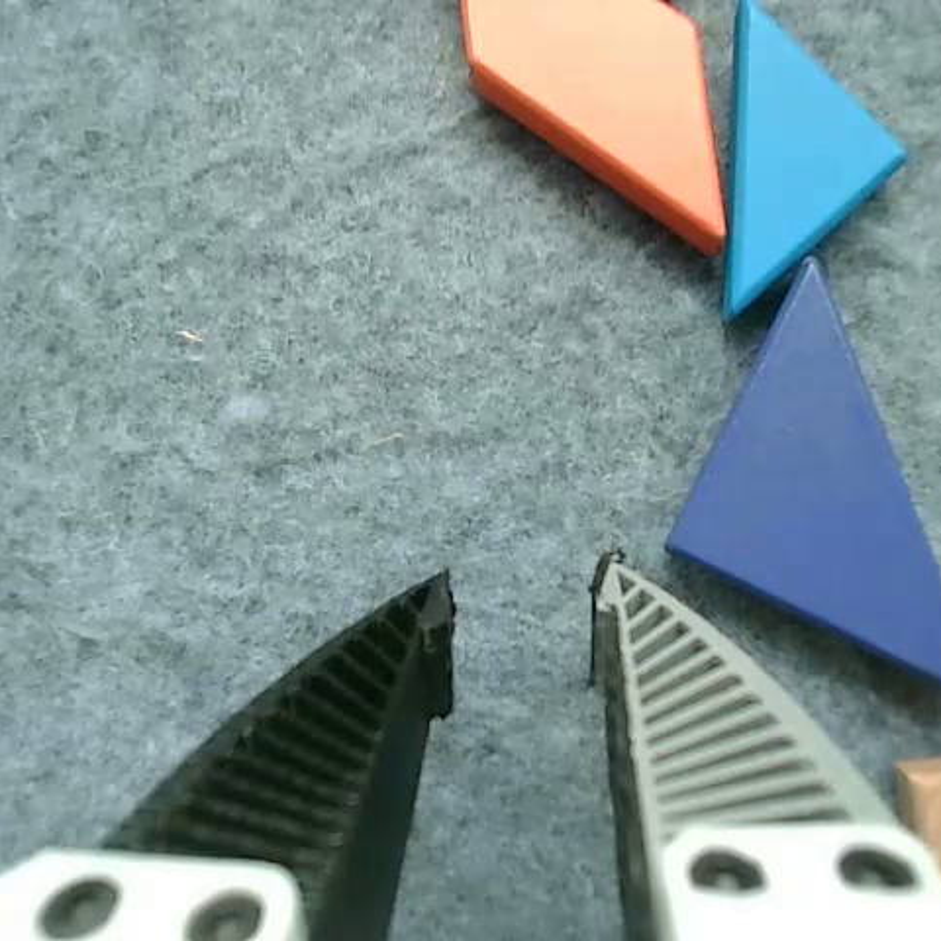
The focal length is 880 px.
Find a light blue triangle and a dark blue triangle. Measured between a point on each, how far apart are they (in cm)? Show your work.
Light blue triangle: at (810, 155), depth ≈ 12.9 cm
Dark blue triangle: at (798, 510), depth ≈ 12.4 cm
Difference in the image plane ≈ 5.1 cm
Depth difference = 12.9 - 12.4 = 0.5 cm
Distance = √(difference in the image plane² + depth difference²) = √(5.1² + 0.5²) = 5.1 cm
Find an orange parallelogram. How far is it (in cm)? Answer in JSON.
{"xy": [602, 77], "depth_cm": 13.4}
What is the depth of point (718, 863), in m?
0.075
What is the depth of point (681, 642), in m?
0.105
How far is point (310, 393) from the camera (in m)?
0.146
